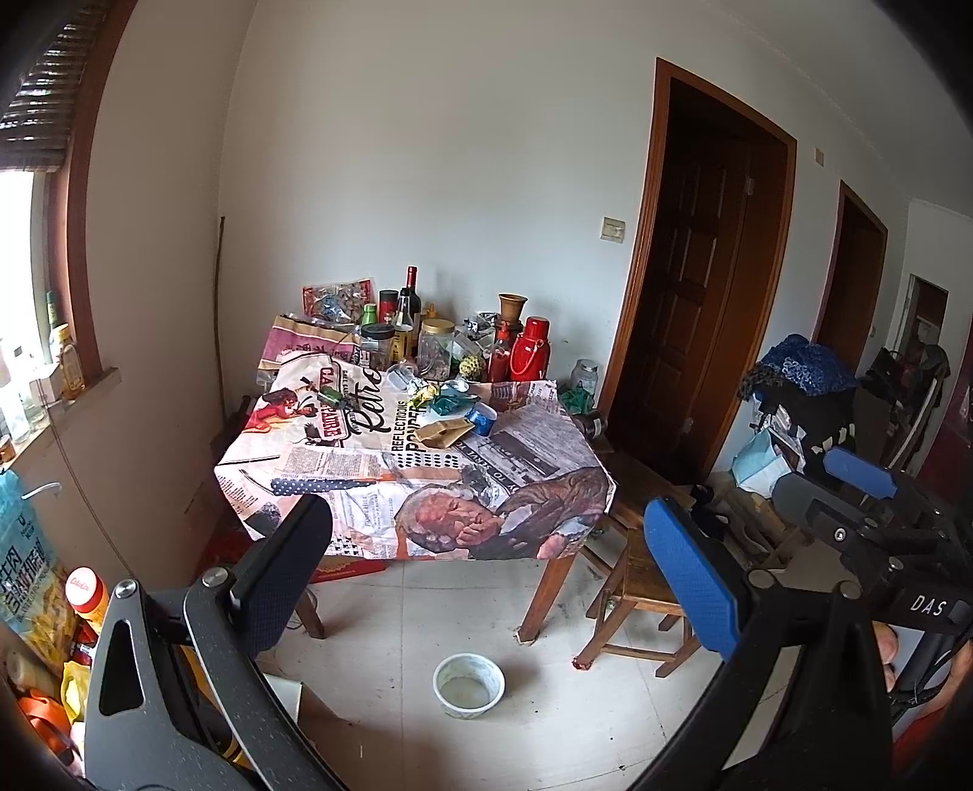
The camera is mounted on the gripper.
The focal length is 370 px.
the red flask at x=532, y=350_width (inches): 4
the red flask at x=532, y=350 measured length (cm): 17
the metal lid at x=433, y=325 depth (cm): 98
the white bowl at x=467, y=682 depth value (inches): 33
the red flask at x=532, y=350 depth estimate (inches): 39
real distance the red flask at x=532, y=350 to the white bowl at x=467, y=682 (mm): 977
